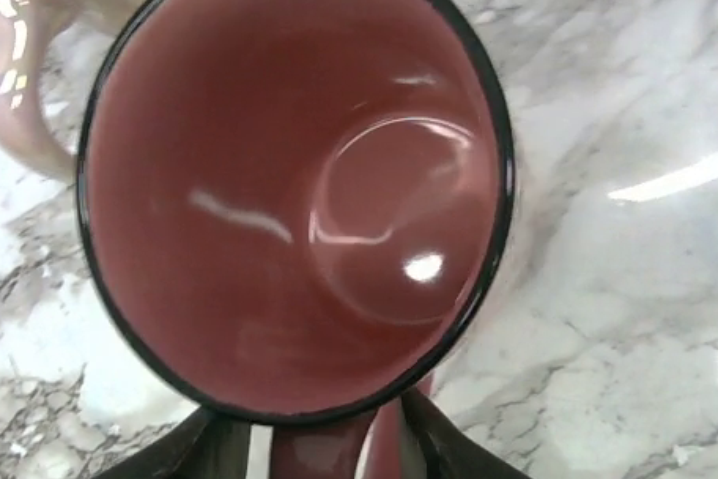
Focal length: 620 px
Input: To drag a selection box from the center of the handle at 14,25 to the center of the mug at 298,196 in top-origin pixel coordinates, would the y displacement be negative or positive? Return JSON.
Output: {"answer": "positive"}
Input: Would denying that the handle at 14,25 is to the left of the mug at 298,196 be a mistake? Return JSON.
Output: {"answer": "yes"}
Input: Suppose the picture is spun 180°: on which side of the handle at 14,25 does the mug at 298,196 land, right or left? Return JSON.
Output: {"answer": "left"}
